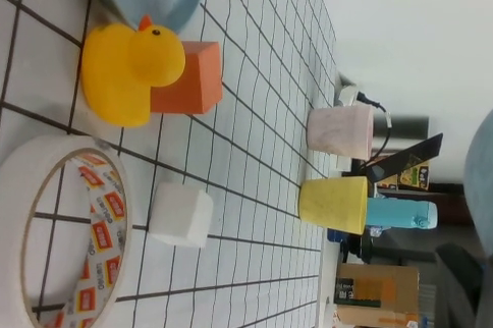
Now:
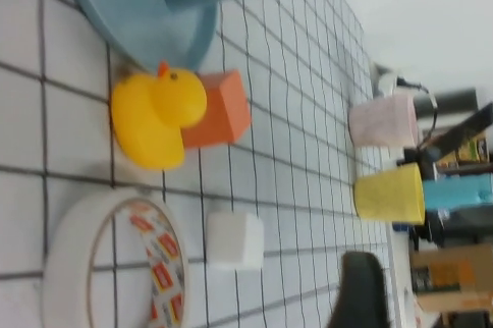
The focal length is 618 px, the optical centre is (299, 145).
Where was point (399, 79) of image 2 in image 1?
[360, 94]
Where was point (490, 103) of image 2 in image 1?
[440, 134]
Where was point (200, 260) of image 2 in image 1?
[142, 227]
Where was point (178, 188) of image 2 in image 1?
[134, 151]
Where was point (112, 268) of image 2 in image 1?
[52, 217]
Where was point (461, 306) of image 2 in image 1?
[378, 322]
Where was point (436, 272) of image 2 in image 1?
[360, 286]
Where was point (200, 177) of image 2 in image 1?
[157, 144]
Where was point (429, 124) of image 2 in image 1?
[380, 143]
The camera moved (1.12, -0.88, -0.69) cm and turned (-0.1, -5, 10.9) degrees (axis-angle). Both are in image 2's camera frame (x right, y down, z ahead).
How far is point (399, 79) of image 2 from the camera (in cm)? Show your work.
Match in image 1: (360, 94)
Lens distortion: small
Corrected for the turn = (360, 94) rotated by (0.1, 5, -10.9) degrees = (404, 76)
Shift in x = 404 - 399 = 5 px, too small to triangulate
Depth by eye: about 138.9 cm
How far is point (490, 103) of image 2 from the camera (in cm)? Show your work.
Match in image 1: (440, 134)
Lens distortion: small
Corrected for the turn = (440, 134) rotated by (0.1, 5, -10.9) degrees = (493, 100)
Shift in x = 493 - 490 = 3 px, too small to triangulate
Depth by eye: about 172.6 cm
